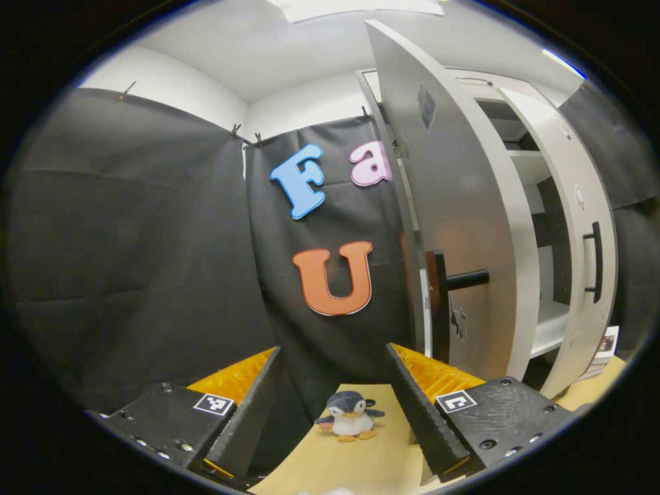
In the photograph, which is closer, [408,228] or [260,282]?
[408,228]

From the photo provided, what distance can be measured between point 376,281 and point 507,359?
2.654ft

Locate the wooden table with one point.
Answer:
(337, 461)

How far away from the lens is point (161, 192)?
54.0cm

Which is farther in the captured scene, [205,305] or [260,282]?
[260,282]

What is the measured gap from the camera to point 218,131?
77.8cm

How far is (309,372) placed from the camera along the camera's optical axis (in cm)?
91.0

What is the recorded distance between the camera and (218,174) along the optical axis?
2.571ft

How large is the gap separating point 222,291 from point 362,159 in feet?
2.720

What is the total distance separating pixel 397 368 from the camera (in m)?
0.102

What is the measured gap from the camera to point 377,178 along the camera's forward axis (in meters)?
0.865

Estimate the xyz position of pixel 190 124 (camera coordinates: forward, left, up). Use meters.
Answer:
(0.624, 0.571, 0.571)

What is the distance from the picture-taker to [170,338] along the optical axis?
1.583ft

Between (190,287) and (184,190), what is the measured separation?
0.378m

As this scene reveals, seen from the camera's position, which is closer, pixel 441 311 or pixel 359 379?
pixel 441 311

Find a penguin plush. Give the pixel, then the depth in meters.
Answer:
(347, 415), 0.445 meters

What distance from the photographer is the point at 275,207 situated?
3.174 ft

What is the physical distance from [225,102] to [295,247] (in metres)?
1.562

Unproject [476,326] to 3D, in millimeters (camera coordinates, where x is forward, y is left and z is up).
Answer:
(125, -107, -65)
